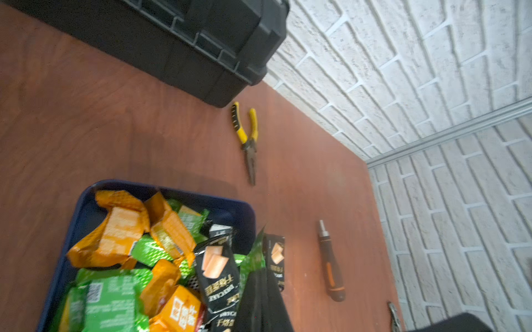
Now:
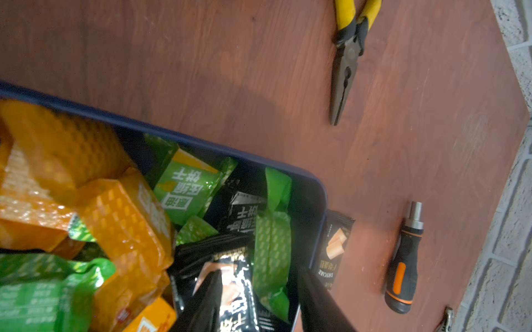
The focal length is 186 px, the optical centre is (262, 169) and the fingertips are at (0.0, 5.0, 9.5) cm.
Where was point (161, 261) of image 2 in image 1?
[190, 246]
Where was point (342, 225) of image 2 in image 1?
[277, 241]
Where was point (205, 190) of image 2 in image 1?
[196, 225]
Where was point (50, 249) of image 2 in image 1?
[123, 263]
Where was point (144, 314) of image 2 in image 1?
[175, 294]
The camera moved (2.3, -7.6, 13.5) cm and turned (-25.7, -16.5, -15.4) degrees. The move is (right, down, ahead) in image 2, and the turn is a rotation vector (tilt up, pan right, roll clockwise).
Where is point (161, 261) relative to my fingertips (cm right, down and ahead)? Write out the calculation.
Match in image 1: (190, 246)
Lens distortion: small
With the camera's turn undone = (190, 246) rotated by (25.7, 16.5, 15.4) degrees = (244, 145)
Disparity in y = 145 - 261 = -116 px
Pixels from centre = 145 - 169 = -24 px
Depth = (focal length * move down - pixels from centre * move ahead) / disparity = (186 * (-7.6) - (-24) * 13.5) / (-116) = (-1413.6 - (-324)) / (-116) = -1089.6 / (-116) = 9.4 cm
Right of the camera ~ -5.1 cm
Down from the camera ~ 4.4 cm
From the fingertips = (right, down, depth) - fingertips = (-5.1, 4.4, 9.4) - (0.0, 5.0, 9.5) = (-5.1, -0.6, -0.1) cm
Would closing now pinch that exact spot? no
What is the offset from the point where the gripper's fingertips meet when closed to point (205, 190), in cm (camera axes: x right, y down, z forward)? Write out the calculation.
Match in image 1: (196, 225)
Lens distortion: small, but non-square pixels can throw off triangulation
Estimated depth ~ 12.3 cm
Right of the camera = (x - centre x) * depth / focal length = (205 - 262) * 12.3 / 186 = -3.8 cm
Down from the camera = (y - centre y) * depth / focal length = (190 - 169) * 12.3 / 186 = 1.4 cm
From the fingertips = (right, down, depth) - fingertips = (-3.8, 1.4, 12.3) - (0.0, 5.0, 9.5) = (-3.8, -3.6, 2.8) cm
Would closing now pinch that exact spot? no
